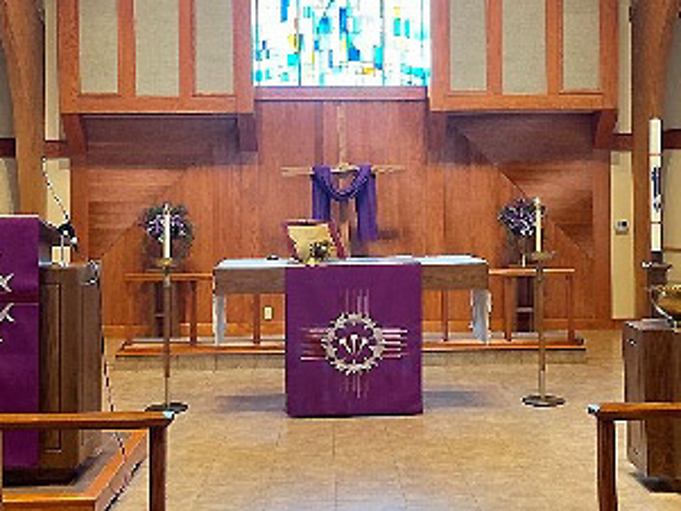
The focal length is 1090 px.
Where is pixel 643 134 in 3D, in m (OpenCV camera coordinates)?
(3.18, -1.27, 11.38)

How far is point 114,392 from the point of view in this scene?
863 centimetres

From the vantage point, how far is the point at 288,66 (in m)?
11.7

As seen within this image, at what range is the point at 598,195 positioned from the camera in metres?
11.8

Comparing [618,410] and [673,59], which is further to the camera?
[673,59]

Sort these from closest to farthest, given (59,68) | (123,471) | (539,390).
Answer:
(123,471)
(539,390)
(59,68)

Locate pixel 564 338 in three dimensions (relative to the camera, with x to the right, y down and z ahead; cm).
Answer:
(219, 80, 1069)

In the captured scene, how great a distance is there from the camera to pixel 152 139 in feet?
38.1

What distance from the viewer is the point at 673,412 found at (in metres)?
3.96

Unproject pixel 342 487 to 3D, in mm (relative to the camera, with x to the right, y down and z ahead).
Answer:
(12, 1234, 5872)

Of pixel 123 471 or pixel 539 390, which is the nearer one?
pixel 123 471

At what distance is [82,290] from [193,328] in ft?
16.1

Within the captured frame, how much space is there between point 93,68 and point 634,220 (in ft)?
19.5

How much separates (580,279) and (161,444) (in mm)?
8494

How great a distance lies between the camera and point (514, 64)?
446 inches

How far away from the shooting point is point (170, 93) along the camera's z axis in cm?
1118

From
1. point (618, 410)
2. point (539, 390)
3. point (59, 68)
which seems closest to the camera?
point (618, 410)

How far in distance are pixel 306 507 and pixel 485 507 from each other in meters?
0.89

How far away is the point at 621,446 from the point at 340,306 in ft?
7.02

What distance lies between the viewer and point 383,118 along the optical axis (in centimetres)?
1169

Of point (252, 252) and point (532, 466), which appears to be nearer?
point (532, 466)

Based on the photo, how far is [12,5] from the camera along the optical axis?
10.4 m

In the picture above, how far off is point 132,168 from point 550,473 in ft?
22.4
